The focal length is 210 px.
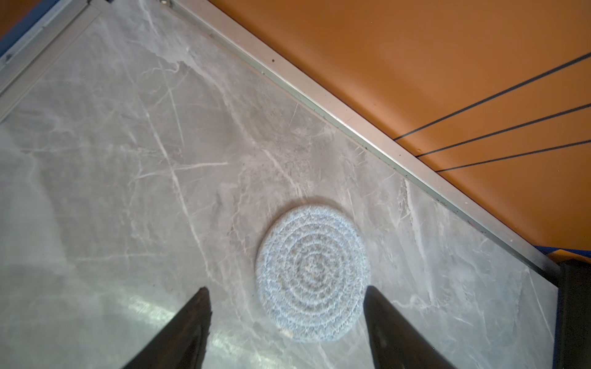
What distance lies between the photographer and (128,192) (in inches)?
5.91

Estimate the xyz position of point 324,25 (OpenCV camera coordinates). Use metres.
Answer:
(0.031, -0.124, 0.176)

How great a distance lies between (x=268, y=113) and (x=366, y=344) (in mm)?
216

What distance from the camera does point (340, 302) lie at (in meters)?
0.19

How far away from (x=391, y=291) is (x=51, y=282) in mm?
265

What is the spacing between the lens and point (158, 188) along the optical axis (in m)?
0.16

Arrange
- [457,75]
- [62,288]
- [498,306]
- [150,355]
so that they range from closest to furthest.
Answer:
1. [150,355]
2. [62,288]
3. [457,75]
4. [498,306]

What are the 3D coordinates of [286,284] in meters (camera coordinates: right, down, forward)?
(-0.001, 0.082, 0.174)

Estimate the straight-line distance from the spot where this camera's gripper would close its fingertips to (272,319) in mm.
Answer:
92

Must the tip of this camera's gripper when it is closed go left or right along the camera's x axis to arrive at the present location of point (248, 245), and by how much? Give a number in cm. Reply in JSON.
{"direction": "left", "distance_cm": 3.2}

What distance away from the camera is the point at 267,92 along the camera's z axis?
19.1 centimetres

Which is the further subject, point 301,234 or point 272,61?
point 272,61

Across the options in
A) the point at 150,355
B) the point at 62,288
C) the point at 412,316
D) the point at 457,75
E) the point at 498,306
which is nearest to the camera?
the point at 150,355

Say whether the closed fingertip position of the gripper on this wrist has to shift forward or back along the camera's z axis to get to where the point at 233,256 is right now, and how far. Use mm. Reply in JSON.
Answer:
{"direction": "forward", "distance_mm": 71}

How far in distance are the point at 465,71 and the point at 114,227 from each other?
27.8 centimetres

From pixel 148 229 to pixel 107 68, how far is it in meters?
0.12

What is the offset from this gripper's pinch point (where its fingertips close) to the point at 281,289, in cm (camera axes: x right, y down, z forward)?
(-0.5, 3.4, 7.9)

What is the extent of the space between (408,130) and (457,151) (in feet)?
0.18

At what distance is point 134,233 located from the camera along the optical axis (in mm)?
148

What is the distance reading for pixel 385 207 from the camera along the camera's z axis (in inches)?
8.37

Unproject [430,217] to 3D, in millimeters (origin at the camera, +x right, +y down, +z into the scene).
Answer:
(158, 38, 228)

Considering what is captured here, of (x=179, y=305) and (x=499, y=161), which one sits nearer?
(x=179, y=305)

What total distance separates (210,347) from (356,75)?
9.88 inches

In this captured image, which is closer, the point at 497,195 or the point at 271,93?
the point at 271,93

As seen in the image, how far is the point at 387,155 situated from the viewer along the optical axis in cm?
24.3

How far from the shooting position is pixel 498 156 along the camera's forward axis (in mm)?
206

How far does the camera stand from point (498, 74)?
14.8cm
